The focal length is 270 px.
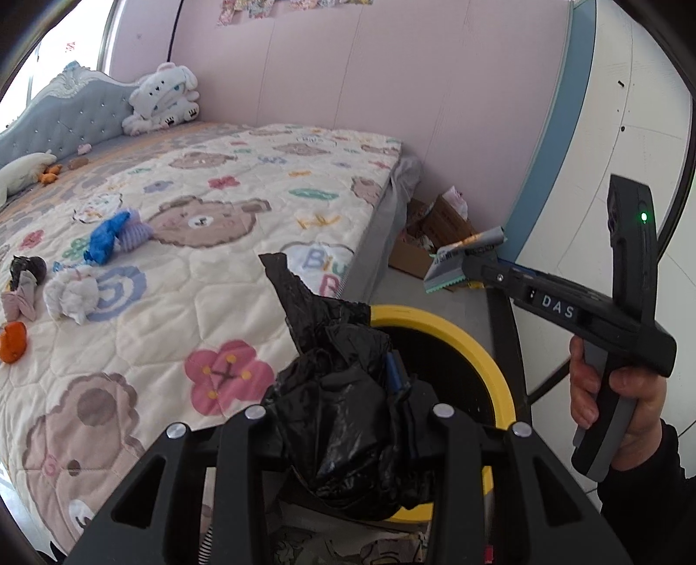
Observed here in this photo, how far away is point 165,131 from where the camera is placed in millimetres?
1306

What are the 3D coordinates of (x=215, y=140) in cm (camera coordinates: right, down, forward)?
(-62.6, -73.1, 98.7)

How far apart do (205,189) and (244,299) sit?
388 mm

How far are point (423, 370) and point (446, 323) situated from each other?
0.086m

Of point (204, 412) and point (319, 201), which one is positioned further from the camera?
point (319, 201)

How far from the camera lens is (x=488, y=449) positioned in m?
0.061

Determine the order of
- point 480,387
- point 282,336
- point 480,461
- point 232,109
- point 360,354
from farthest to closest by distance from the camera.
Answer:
point 232,109 → point 480,387 → point 282,336 → point 360,354 → point 480,461

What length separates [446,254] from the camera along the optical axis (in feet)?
0.674

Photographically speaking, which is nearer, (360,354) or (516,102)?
(360,354)

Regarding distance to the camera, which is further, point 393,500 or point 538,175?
point 538,175

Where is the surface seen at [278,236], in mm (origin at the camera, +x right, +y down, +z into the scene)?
(-110, -93, 403)

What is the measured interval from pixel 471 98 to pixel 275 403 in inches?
65.54

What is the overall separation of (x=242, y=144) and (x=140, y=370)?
107.1 centimetres

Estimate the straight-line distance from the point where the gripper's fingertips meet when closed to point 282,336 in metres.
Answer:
0.157

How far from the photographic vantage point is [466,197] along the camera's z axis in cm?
143.7

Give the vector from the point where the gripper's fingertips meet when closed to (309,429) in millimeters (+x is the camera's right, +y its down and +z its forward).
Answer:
(-12, 6, -57)

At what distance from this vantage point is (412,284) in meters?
1.374

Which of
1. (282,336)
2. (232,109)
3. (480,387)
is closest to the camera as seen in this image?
(282,336)

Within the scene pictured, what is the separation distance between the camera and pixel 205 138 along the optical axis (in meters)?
1.109

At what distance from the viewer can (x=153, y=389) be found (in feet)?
0.593

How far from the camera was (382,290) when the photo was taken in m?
1.283

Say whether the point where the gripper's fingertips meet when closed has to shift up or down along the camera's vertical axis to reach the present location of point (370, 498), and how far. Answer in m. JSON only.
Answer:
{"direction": "down", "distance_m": 0.025}

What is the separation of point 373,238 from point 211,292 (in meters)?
0.350

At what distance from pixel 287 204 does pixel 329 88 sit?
1.361 m

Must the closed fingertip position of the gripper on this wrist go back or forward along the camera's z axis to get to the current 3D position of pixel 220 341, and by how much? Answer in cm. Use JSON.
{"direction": "forward", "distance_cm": 11.3}

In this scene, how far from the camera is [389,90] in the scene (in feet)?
3.944

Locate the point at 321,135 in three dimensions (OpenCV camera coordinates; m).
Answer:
(-0.149, -0.894, 1.296)
